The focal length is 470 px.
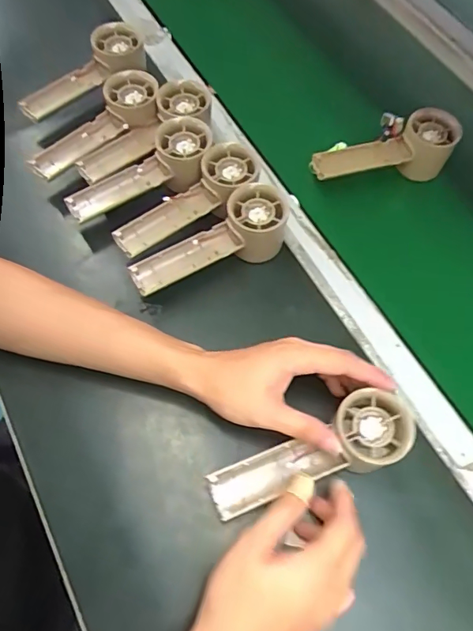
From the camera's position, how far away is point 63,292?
0.397 metres

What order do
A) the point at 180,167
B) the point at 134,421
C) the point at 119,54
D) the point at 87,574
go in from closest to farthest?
the point at 87,574 < the point at 134,421 < the point at 180,167 < the point at 119,54

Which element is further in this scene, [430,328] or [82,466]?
[430,328]

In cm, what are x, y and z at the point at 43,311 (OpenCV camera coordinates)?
(-16.0, -0.3, 39.3)

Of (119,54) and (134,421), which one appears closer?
(134,421)

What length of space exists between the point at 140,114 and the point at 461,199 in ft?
1.215

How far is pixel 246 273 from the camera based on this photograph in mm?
474

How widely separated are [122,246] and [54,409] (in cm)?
16.0

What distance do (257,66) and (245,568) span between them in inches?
29.53

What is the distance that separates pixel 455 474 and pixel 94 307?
0.333 metres

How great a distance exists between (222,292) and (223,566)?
248mm

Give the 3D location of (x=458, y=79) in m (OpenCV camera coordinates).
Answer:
(0.303, -0.321, 0.644)

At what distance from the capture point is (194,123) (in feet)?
1.595

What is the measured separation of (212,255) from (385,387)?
0.199 m

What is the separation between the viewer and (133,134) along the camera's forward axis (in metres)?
0.517

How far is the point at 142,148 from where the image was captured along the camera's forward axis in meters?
0.523

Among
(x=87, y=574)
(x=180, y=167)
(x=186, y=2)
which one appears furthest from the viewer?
(x=186, y=2)

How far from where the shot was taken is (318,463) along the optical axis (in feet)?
1.199

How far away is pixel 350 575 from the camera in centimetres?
31.6

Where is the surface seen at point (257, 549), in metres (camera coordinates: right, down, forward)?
(0.013, 0.149, 0.298)

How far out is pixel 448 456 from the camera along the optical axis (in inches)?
15.63

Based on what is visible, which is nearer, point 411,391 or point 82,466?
point 82,466

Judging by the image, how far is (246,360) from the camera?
365mm
